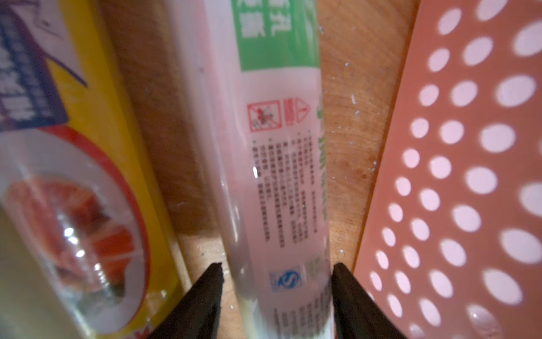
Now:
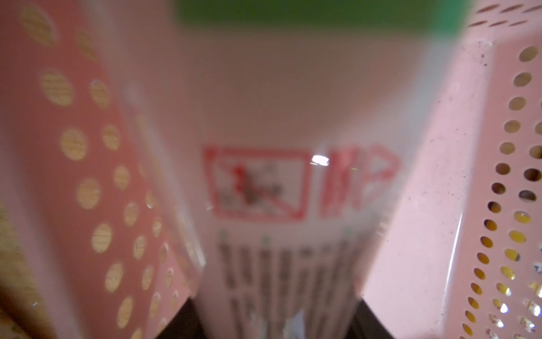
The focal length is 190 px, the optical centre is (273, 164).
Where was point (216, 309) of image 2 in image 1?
moved
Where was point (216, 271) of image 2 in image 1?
moved
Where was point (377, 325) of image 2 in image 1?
on the gripper
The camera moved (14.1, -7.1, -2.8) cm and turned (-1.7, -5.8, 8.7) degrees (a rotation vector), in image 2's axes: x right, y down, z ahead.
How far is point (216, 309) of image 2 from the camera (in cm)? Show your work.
Match in image 1: it moved, so can't triangulate
Depth by eye ≈ 7.0 cm
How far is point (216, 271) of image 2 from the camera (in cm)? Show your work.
Match in image 1: it moved, so can't triangulate
Depth by eye ≈ 8.1 cm
